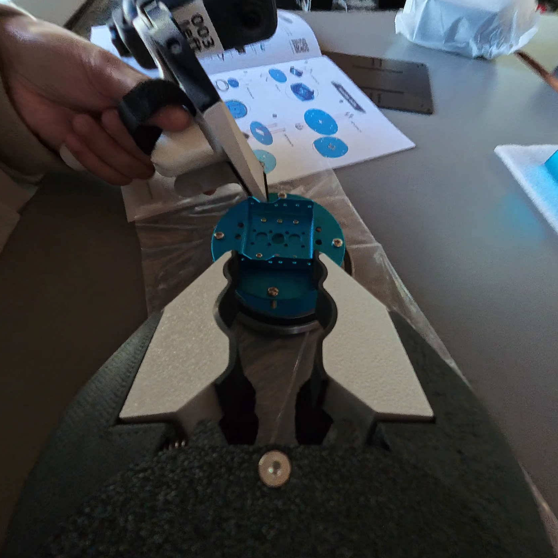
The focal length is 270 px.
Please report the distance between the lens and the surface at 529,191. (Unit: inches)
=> That's 9.7 inches.
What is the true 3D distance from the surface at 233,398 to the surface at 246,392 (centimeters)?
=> Roughly 8.6 centimeters.
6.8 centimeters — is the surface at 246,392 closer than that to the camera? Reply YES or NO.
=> NO
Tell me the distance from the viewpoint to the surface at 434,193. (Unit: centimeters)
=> 24.6 centimeters, roughly.
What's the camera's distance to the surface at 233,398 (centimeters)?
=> Somewhere near 7.4 centimeters.
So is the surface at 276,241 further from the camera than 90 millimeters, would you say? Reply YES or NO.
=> YES
